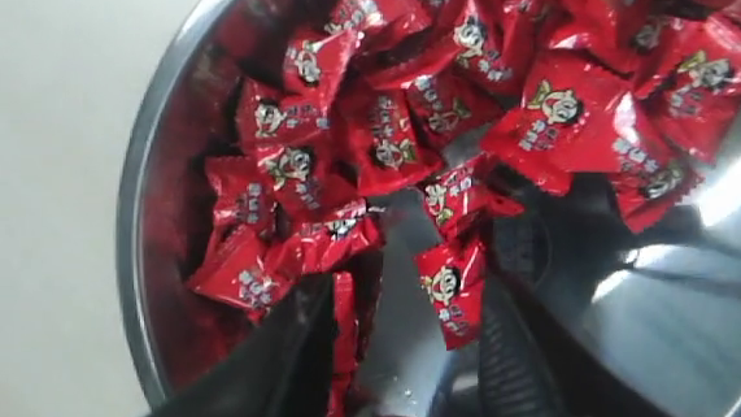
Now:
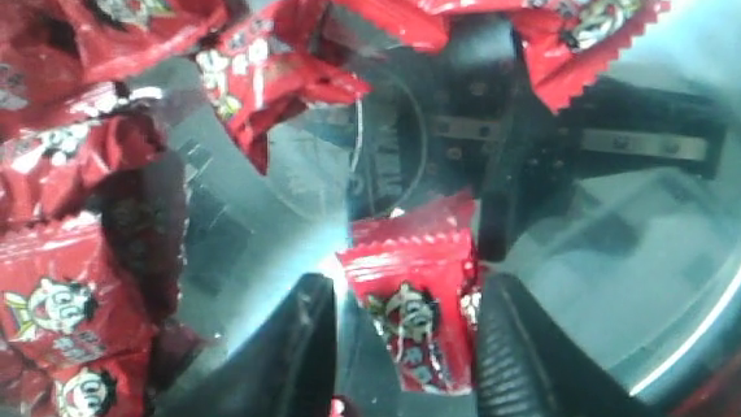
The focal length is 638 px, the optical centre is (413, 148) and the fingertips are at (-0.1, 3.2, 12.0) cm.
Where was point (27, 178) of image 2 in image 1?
[316, 247]
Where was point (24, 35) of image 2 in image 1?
[329, 167]
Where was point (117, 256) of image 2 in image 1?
[353, 305]
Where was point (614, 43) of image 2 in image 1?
[671, 197]
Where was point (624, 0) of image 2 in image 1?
[676, 173]
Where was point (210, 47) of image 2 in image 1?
[434, 182]
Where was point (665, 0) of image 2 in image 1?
[701, 177]
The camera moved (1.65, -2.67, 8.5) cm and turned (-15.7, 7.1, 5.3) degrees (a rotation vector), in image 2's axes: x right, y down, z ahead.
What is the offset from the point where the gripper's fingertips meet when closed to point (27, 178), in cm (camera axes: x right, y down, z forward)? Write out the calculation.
Match in image 1: (316, 247)
Lens distortion: small
Without the rotation = (316, 247) rotated by (15.7, -7.1, -5.3) degrees = (235, 84)
Disparity in x = 235 - 27 = 208 px
Pixels from centre = 235 - 413 = -178 px
Depth = (focal length * move right - pixels from centre * move ahead) / disparity = (638 * 1.65 - (-178) * 8.5) / 208 = (1052.7 - (-1513)) / 208 = 2565.7 / 208 = 12.3 cm
Right of the camera = (x - centre x) * depth / focal length = (27 - 413) * 12.3 / 638 = -7.4 cm
Down from the camera = (y - centre y) * depth / focal length = (178 - 148) * 12.3 / 638 = 0.6 cm
From the fingertips = (right, down, depth) - fingertips = (-7.4, 0.6, 12.3) - (-0.1, 3.2, 12.0) = (-7.3, -2.6, 0.3) cm
Would the fingertips close on that exact spot? no
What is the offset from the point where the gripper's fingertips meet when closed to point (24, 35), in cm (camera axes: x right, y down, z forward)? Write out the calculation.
Match in image 1: (329, 167)
Lens distortion: small
Without the rotation = (329, 167) rotated by (15.7, -7.1, -5.3) degrees = (237, -1)
Disparity in x = 237 - 24 = 213 px
Pixels from centre = 237 - 413 = -176 px
Depth = (focal length * move right - pixels from centre * move ahead) / disparity = (638 * 1.65 - (-176) * 8.5) / 213 = (1052.7 - (-1496)) / 213 = 2548.7 / 213 = 12.0 cm
Right of the camera = (x - centre x) * depth / focal length = (24 - 413) * 12.0 / 638 = -7.3 cm
Down from the camera = (y - centre y) * depth / focal length = (35 - 148) * 12.0 / 638 = -2.1 cm
From the fingertips = (right, down, depth) - fingertips = (-7.3, -2.1, 12.0) - (-0.1, 3.2, 12.0) = (-7.2, -5.3, 0.0) cm
Would the fingertips close on that exact spot? no
